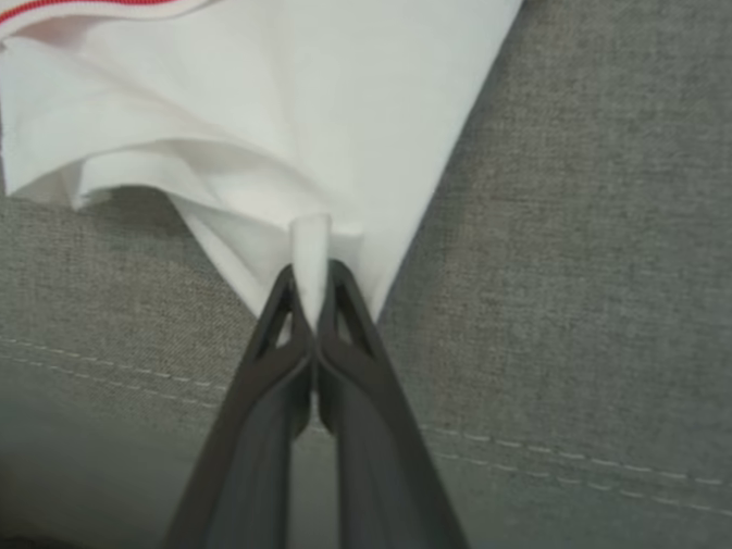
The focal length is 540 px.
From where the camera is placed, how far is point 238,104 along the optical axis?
0.406 feet

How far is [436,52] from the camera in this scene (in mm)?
115

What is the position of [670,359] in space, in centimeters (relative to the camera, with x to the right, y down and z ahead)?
(6.3, 1.7, 12.2)

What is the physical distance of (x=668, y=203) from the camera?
0.117m

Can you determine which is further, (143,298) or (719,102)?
(143,298)

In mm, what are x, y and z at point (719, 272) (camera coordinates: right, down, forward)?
(70, -1, 117)

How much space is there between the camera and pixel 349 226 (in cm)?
11.9

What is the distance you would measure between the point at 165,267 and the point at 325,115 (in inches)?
2.46

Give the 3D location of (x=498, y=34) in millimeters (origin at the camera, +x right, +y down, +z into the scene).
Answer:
(28, -51, 115)

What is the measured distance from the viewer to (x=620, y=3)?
11.7 centimetres

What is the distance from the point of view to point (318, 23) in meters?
0.119

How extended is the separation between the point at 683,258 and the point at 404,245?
0.056m

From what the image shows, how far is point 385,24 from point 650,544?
0.425 feet

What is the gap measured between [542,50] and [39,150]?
12.1cm

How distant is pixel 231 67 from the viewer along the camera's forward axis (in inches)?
4.90

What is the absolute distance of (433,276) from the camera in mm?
129

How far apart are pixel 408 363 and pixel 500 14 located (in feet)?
0.265

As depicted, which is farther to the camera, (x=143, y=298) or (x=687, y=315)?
(x=143, y=298)

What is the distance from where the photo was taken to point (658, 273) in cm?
12.0

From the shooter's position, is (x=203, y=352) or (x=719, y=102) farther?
(x=203, y=352)

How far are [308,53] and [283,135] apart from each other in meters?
0.020
